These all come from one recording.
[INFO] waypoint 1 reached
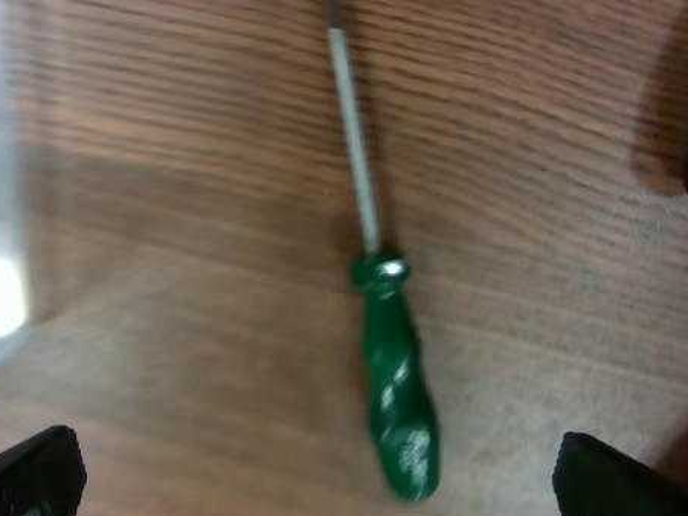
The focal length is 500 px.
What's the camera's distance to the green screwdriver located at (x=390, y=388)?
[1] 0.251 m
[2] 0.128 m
2
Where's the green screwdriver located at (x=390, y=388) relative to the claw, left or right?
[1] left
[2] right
2
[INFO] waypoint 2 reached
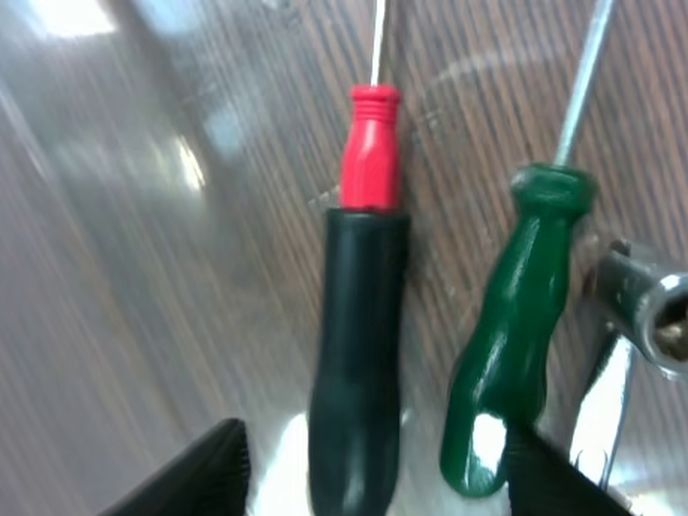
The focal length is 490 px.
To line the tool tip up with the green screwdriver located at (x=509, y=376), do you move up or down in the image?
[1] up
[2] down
1
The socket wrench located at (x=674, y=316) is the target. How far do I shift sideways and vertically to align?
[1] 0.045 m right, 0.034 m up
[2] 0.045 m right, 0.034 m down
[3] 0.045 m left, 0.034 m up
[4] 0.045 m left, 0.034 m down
1
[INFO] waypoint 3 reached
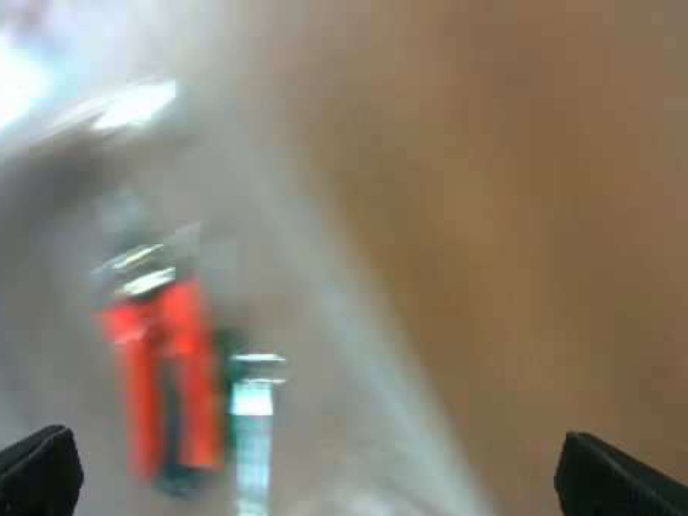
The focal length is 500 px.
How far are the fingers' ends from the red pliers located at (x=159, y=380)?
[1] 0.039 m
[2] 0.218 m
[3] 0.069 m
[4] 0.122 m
2
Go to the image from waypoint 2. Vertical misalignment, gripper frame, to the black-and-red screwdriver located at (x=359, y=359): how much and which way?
0.018 m up.
